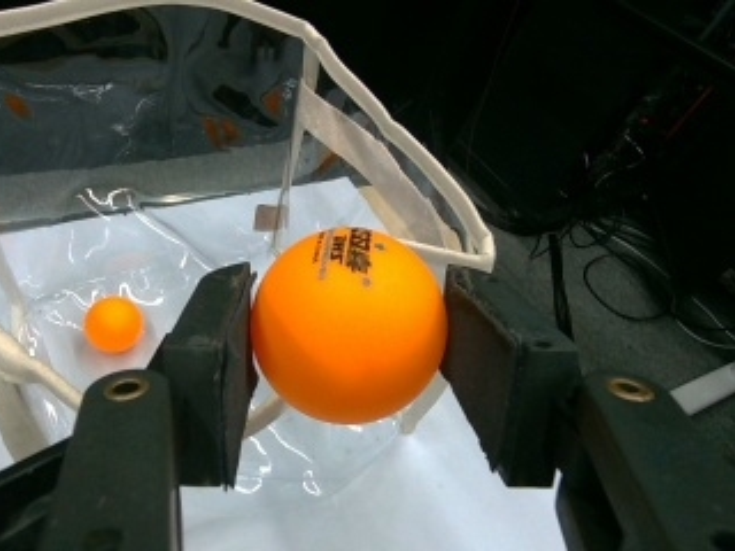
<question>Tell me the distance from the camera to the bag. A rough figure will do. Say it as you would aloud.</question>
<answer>three hundred fifty millimetres</answer>
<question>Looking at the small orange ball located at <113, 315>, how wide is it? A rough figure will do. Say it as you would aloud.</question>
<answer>forty millimetres</answer>
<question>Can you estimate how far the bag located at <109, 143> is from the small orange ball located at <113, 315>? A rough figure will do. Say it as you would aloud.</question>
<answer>one hundred twenty-one millimetres</answer>
